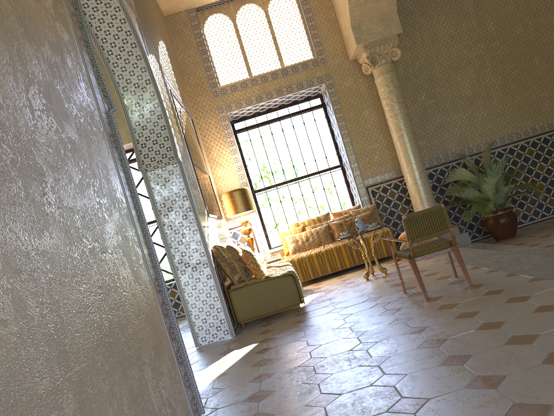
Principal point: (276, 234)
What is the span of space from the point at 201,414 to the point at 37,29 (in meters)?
3.60

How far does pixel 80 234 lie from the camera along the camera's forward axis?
3145mm

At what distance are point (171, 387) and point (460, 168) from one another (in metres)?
10.00

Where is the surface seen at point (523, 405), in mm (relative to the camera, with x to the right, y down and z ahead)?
(1576, 1088, 3057)

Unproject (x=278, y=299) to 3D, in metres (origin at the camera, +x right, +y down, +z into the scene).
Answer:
(0.02, 1.15, 8.52)

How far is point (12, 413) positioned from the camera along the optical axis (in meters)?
1.94

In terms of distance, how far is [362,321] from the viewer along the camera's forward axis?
6.50m

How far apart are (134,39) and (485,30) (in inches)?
392

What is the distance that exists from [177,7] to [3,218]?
39.9ft

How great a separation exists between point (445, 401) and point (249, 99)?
36.1 feet

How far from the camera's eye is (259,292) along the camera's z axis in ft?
27.9

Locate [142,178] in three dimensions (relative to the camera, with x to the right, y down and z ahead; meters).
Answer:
(-3.80, -1.58, 13.49)

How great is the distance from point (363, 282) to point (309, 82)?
620 cm

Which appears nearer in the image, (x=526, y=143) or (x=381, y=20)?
(x=381, y=20)

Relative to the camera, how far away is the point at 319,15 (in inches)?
515

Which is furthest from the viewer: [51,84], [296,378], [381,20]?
[381,20]

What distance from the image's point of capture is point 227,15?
13.3 m

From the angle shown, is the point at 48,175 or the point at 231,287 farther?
the point at 231,287

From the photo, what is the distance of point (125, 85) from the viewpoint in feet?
26.1

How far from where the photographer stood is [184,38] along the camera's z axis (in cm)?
1309

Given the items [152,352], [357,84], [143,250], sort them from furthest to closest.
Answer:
[357,84], [143,250], [152,352]

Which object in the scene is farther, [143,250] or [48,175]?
[143,250]

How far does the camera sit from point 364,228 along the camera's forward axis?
9937mm
